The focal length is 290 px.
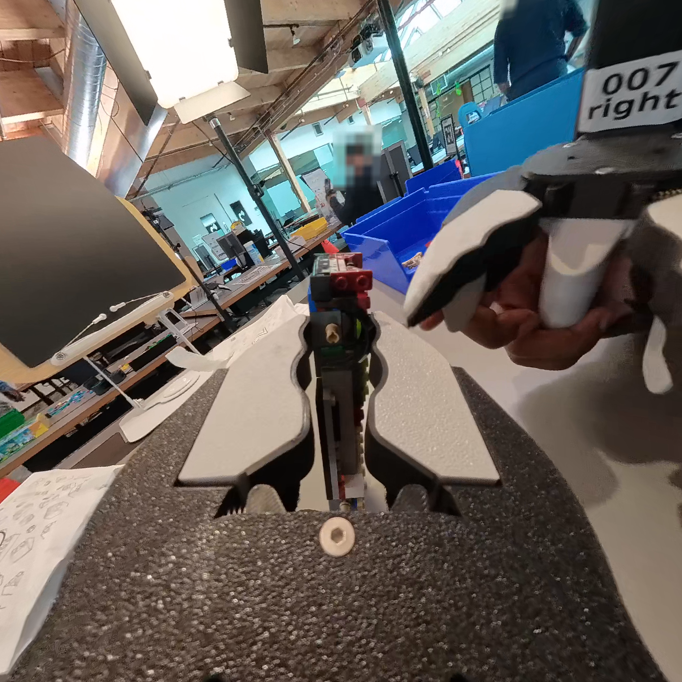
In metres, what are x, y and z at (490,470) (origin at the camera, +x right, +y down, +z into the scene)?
(0.033, 0.029, 0.064)

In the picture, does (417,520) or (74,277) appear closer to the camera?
(417,520)

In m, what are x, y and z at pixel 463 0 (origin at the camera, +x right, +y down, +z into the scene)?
(1.962, -5.488, 4.653)

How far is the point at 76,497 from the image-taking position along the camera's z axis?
1.046ft

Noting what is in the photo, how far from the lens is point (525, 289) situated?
17.0 centimetres

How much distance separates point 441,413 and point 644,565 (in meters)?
0.145

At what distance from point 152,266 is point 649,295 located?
2.273ft

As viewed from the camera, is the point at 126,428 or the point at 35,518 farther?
the point at 126,428

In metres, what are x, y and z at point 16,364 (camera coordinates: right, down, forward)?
(-0.505, 0.036, 0.450)

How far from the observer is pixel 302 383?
0.336 ft

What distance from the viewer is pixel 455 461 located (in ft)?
0.217

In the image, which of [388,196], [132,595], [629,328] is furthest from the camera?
[388,196]

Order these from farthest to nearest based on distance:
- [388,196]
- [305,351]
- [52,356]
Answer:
[388,196] → [52,356] → [305,351]

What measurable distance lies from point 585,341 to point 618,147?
0.093 m

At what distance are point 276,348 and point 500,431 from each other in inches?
2.80

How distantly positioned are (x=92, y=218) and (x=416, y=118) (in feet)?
4.602

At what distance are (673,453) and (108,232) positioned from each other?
78.2cm

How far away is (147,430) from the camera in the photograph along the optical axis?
0.475 metres

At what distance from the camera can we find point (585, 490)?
0.162 m

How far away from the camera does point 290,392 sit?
0.276 ft

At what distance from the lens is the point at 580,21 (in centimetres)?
148.0

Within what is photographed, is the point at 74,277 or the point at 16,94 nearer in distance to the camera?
the point at 74,277

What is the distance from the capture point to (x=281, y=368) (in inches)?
3.64
